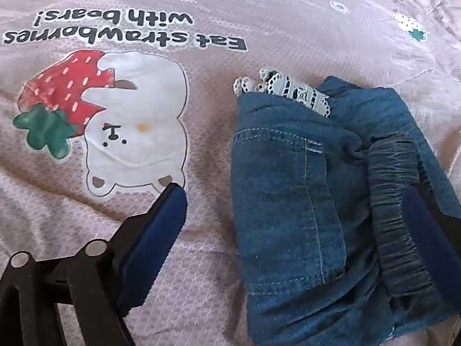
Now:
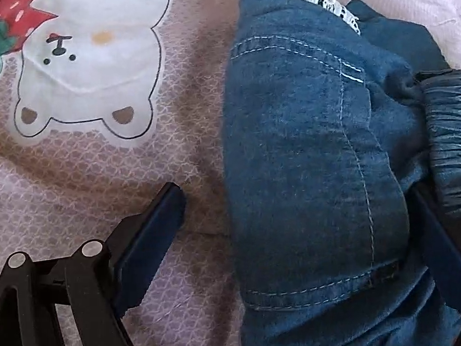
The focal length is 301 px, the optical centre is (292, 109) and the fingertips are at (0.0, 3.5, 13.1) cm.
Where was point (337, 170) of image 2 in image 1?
[298, 211]
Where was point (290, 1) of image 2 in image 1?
[271, 99]
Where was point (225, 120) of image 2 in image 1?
[232, 184]
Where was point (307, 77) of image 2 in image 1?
[281, 155]
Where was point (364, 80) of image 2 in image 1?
[323, 151]
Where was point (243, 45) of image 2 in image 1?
[241, 134]
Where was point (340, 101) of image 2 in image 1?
[304, 168]
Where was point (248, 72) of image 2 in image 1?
[244, 153]
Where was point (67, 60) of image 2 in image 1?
[121, 144]
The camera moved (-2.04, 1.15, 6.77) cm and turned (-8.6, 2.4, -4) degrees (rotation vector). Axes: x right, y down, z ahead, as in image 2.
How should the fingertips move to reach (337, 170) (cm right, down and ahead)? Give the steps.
In image 1: (298, 211)
Lens distortion: small
Without the rotation = (298, 211) rotated by (8.6, -2.4, 4) degrees = (280, 163)
Disparity in x = 280 - 337 = -57 px
Pixels from centre = 280 - 292 = -12 px
Depth = (focal length * move right - pixels from centre * move ahead) / disparity = (301 * (-2.04) - (-12) * 6.77) / (-57) = (-614.04 - (-81.24)) / (-57) = -532.8 / (-57) = 9.3 cm
Right of the camera = (x - centre x) * depth / focal length = (337 - 292) * 9.3 / 301 = 1.4 cm
Down from the camera = (y - centre y) * depth / focal length = (170 - 109) * 9.3 / 301 = 1.9 cm
Offset = (right, down, depth) - fingertips = (1.4, 1.9, 9.3) - (0.0, 3.5, 13.1) = (1.4, -1.6, -3.8) cm
Between the fingers? no
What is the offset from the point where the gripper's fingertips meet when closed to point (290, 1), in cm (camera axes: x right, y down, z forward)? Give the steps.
In image 1: (271, 99)
Lens distortion: too large to triangulate
Estimated depth ≈ 13.2 cm
Right of the camera ≈ 0.0 cm
Down from the camera ≈ -4.9 cm
Offset = (right, down, depth) - fingertips = (0.0, -4.9, 13.2) - (0.0, 3.5, 13.1) = (0.0, -8.4, 0.1) cm
Between the fingers? no
